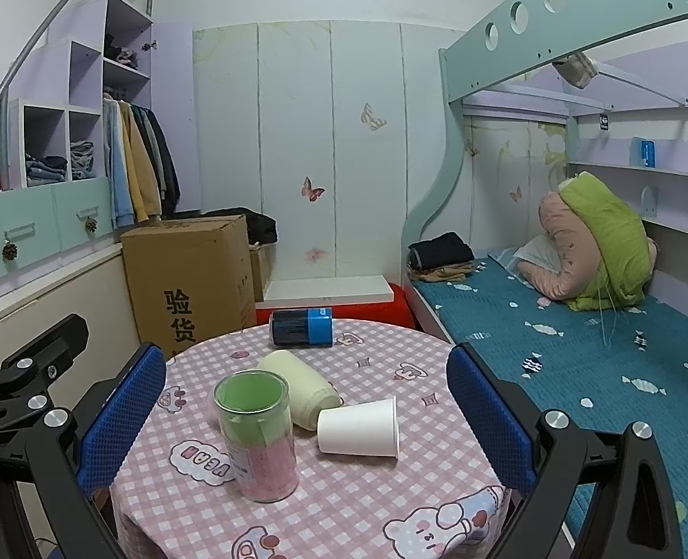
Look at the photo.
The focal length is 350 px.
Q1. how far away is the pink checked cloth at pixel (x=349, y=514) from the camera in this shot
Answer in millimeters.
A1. 293 mm

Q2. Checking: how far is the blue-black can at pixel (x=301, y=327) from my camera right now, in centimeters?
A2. 60.8 cm

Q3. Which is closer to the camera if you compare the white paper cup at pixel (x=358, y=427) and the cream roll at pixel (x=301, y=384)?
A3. the white paper cup

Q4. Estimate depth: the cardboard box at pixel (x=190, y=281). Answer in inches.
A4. 46.5 in

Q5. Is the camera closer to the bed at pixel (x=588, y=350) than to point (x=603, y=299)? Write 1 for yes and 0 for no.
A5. 1

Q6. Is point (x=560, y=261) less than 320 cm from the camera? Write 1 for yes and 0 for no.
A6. 1

